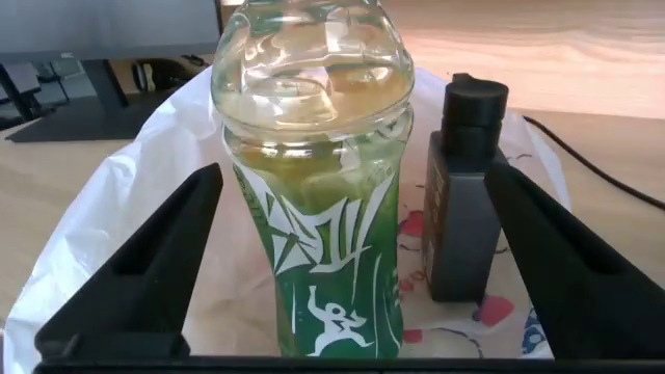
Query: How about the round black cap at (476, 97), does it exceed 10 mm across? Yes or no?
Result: Yes
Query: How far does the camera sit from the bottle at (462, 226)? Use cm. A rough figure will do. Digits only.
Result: 18
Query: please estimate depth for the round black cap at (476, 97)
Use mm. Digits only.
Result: 164
